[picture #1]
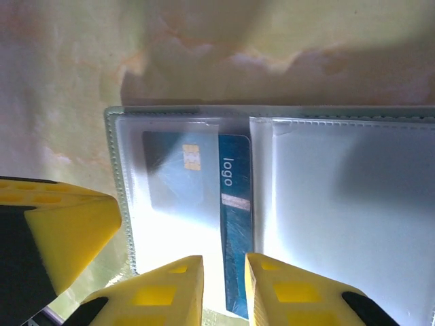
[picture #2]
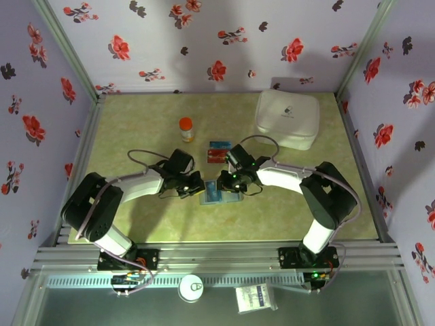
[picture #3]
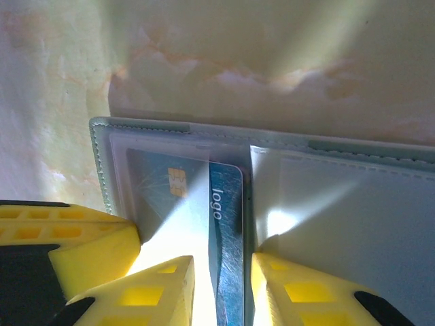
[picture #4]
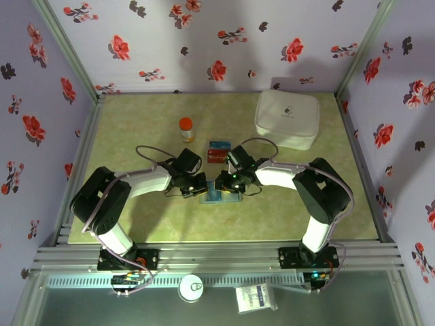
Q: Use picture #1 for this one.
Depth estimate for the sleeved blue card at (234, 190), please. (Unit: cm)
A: 10.4 cm
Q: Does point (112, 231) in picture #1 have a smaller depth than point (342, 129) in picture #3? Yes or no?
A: no
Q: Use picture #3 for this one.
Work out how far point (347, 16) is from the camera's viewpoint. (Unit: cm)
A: 6.2 cm
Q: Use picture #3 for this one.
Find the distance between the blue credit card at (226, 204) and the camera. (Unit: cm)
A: 8.8 cm
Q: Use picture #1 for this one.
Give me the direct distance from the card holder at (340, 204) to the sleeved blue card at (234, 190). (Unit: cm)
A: 3.8 cm
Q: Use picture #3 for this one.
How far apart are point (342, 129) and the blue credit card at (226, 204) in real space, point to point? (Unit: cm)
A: 4.2 cm
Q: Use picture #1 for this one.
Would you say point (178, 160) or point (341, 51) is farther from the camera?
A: point (178, 160)
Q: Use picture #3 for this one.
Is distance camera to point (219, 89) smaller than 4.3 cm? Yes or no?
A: no
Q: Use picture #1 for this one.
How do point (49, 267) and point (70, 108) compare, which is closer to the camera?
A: point (49, 267)
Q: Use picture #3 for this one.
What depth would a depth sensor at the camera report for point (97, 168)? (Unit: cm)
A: 13.3 cm
